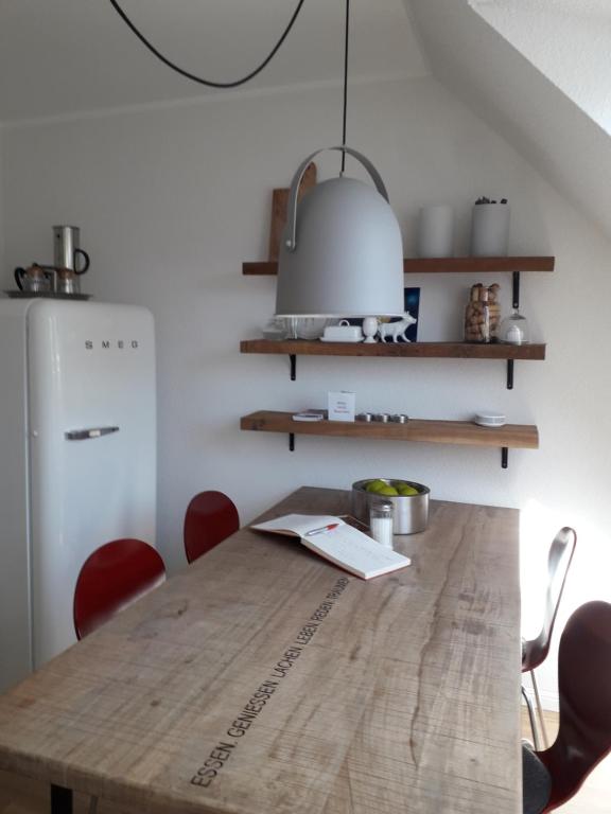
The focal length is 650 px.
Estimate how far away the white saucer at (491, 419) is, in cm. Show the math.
Opposite edges: (473, 418), (505, 421)
True span ≈ 12.9 cm
Span in pixels = √((505 − 473)² + (421 − 418)²) = 32 px
Depth = focal length × true span / span in pixels = 650 × 12.9 / 32 = 262.0 cm
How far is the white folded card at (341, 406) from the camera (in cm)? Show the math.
Opposite edges: (341, 391), (341, 422)
True span ≈ 12.6 cm
Span in pixels = 422 − 391 = 31 px
Depth = focal length × true span / span in pixels = 650 × 12.6 / 31 = 264.2 cm
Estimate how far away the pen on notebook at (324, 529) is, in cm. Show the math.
Opposite edges: (304, 535), (339, 524)
True span ≈ 11.8 cm
Span in pixels = √((339 − 304)² + (535 − 524)²) = 37 px
Depth = focal length × true span / span in pixels = 650 × 11.8 / 37 = 207.3 cm
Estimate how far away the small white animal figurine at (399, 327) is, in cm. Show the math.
Opposite edges: (378, 323), (415, 323)
True span ≈ 14.8 cm
Span in pixels = 415 − 378 = 37 px
Depth = focal length × true span / span in pixels = 650 × 14.8 / 37 = 260.0 cm
